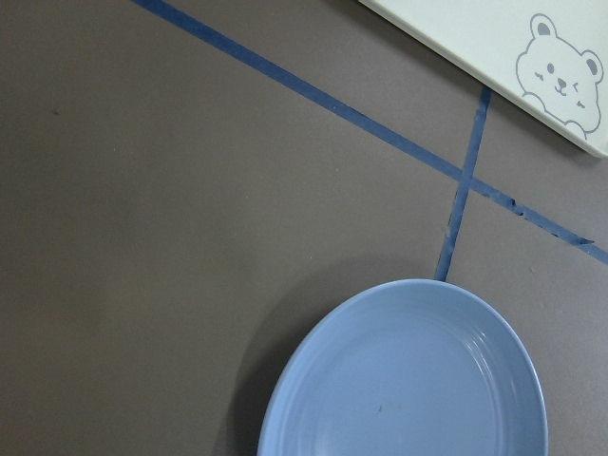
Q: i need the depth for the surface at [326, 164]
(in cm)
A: 28.2 cm from the camera.
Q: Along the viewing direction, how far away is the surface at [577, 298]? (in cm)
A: 35.7 cm.
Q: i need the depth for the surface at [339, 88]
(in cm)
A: Roughly 29.1 cm from the viewpoint.
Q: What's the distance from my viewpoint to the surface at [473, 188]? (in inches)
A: Depth: 12.9 in.
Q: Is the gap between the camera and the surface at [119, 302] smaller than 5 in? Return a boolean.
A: False
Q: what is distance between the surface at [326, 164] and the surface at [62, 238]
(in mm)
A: It comes to 155 mm.
